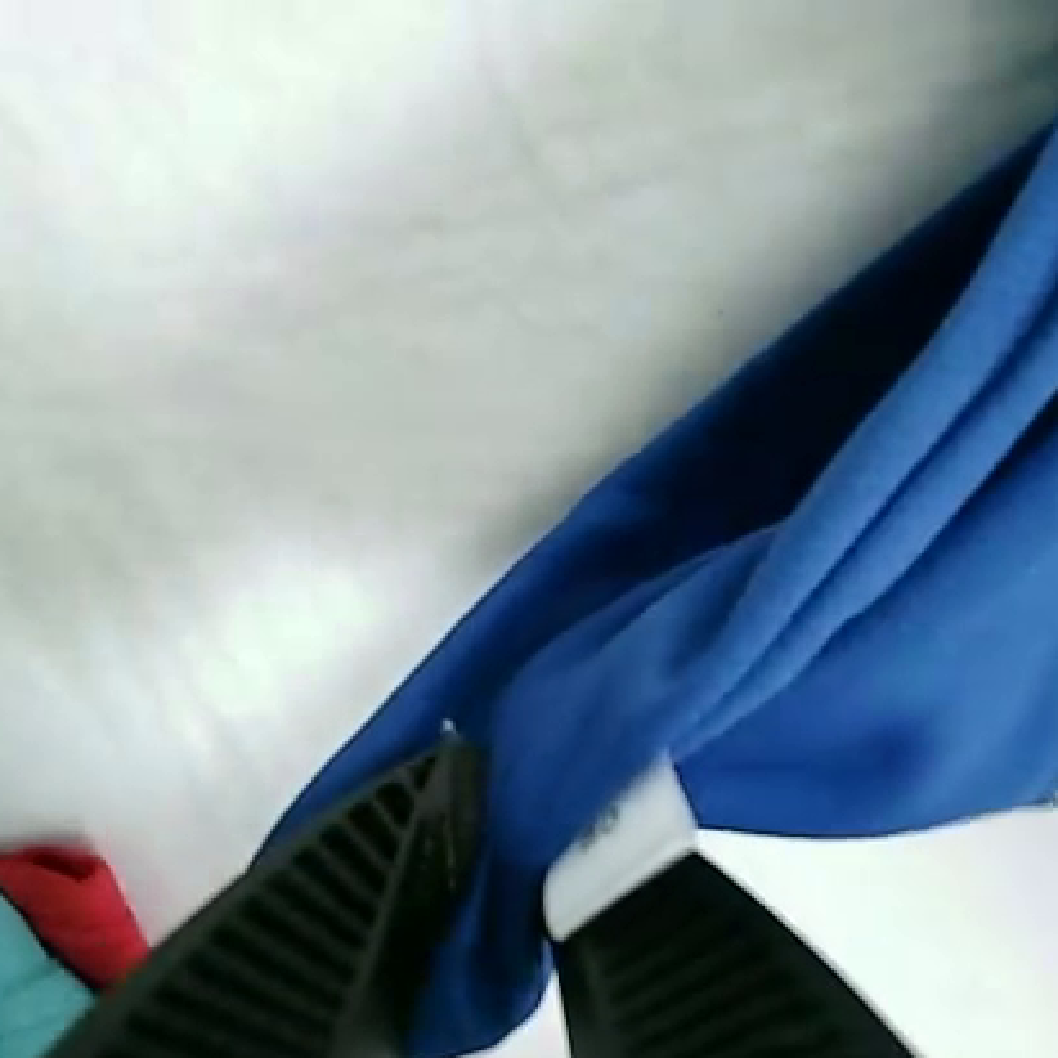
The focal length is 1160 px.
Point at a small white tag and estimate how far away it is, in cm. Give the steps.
Location: (647, 830)
Edge pixels: (548, 931), (683, 797)
Span in pixels = √((683 − 548)² + (931 − 797)²) = 190 px
Physical span ≈ 1.8 cm
Distance = focal length × physical span ÷ span in pixels = 1160 × 1.8 ÷ 190 = 11.0 cm
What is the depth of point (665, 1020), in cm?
9.1
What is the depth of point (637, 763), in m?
0.114
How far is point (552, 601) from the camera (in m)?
0.156
